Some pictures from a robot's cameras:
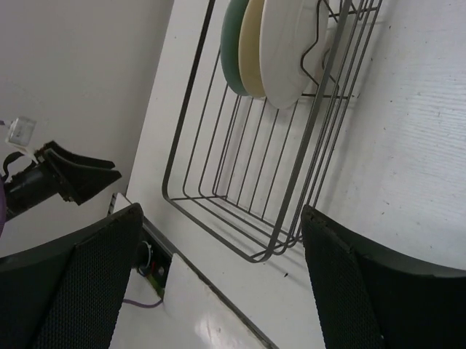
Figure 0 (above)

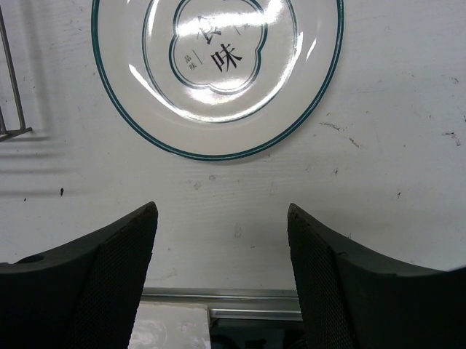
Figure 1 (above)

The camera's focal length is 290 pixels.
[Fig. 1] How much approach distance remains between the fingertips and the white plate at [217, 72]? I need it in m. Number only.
0.116
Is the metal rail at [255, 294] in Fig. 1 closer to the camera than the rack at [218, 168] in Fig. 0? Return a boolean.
True
